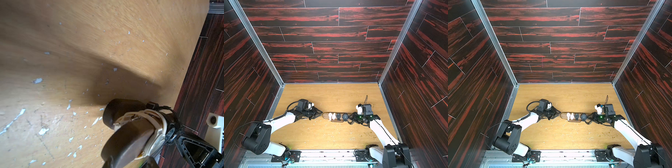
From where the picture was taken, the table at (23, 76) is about 0.115 metres away.
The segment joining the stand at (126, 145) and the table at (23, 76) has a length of 0.107 metres.
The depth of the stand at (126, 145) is 0.116 metres.
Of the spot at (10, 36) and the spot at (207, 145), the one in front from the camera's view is the spot at (10, 36).
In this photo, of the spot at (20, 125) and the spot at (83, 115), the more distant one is the spot at (83, 115).
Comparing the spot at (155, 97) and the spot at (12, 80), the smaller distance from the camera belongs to the spot at (12, 80).
